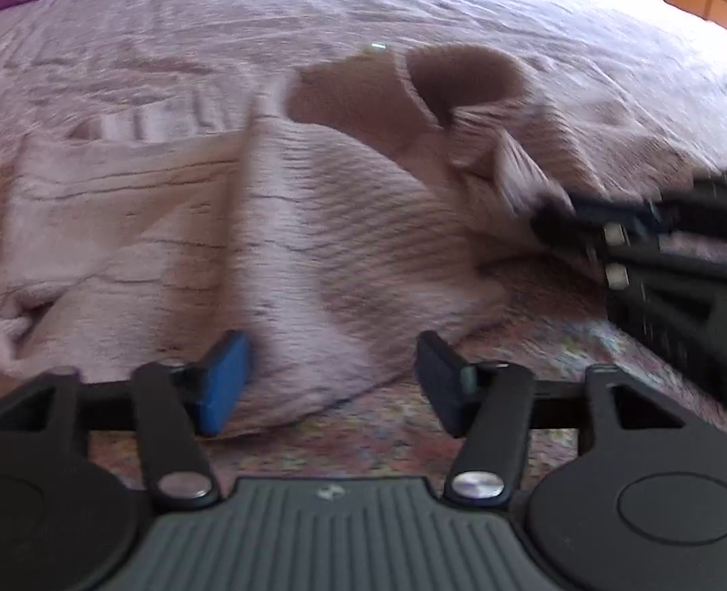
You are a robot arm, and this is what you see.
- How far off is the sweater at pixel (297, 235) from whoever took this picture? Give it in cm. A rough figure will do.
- 20 cm
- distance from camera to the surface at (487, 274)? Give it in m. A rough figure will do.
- 0.22 m
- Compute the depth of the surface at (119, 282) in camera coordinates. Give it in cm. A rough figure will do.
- 19 cm
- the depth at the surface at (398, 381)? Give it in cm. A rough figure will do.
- 19 cm
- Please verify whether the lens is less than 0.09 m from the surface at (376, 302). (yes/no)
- no
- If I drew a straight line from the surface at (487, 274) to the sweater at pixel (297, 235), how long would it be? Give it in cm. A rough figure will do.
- 9 cm
